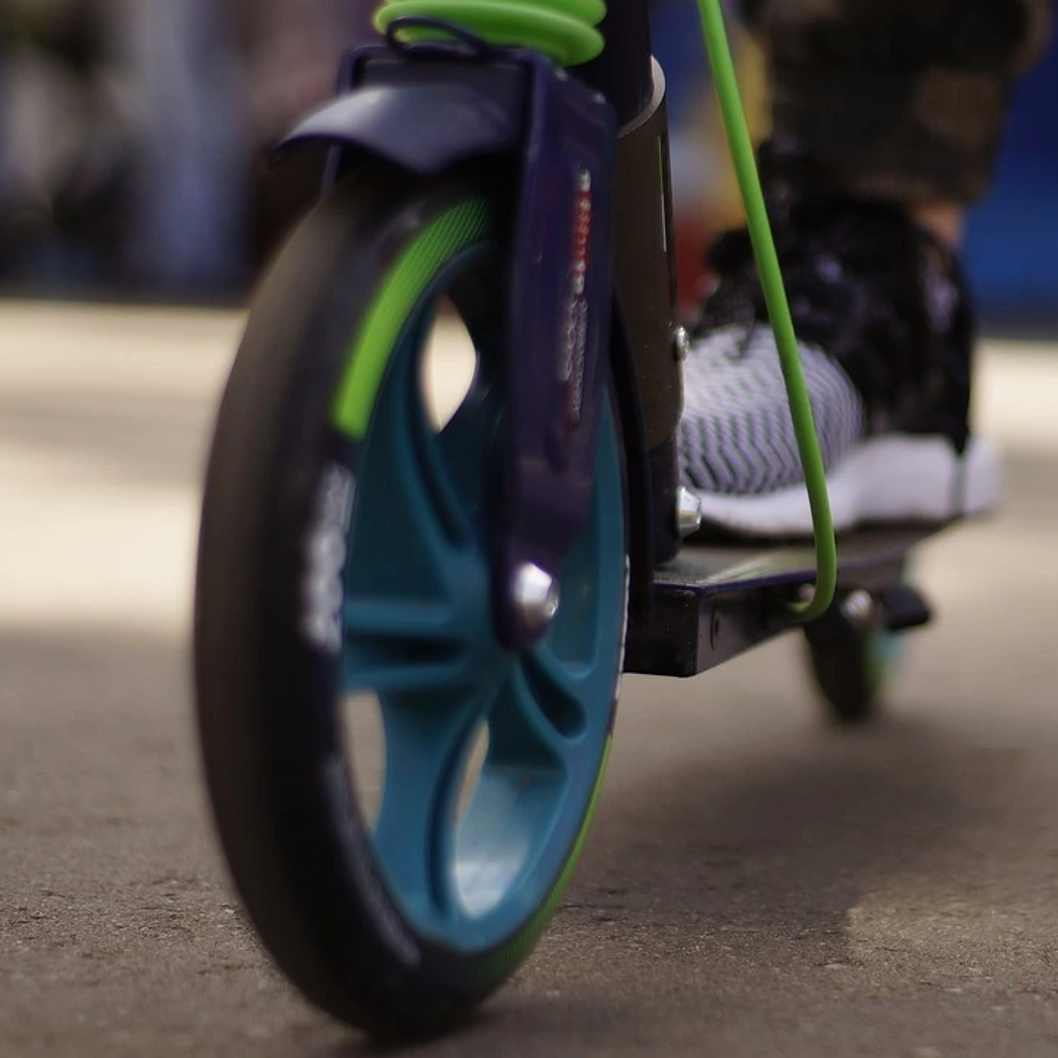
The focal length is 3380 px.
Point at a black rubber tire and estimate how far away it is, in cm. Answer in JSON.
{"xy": [283, 667], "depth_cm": 81.7}
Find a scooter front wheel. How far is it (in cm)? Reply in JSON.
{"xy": [390, 621], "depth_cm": 87.3}
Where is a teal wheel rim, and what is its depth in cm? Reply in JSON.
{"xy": [467, 665], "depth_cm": 89.8}
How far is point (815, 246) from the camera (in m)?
1.236
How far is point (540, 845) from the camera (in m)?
0.939
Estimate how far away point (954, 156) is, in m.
1.284
